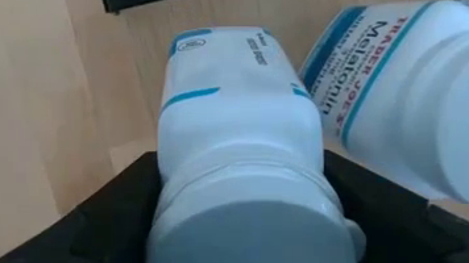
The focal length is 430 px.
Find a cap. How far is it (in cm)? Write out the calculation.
Location: (254, 250)
Edges: (148, 252), (358, 252)
Span in pixels = 358 - 148 = 210 px
Real span: about 3.7 cm
Distance from the camera = focal length * real span / span in pixels = 430 * 3.7 / 210 = 7.6 cm
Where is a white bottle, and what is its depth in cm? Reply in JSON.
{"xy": [463, 103], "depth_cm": 9.0}
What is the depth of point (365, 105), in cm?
11.4
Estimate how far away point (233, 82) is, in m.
0.09
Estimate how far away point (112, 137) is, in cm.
31.3
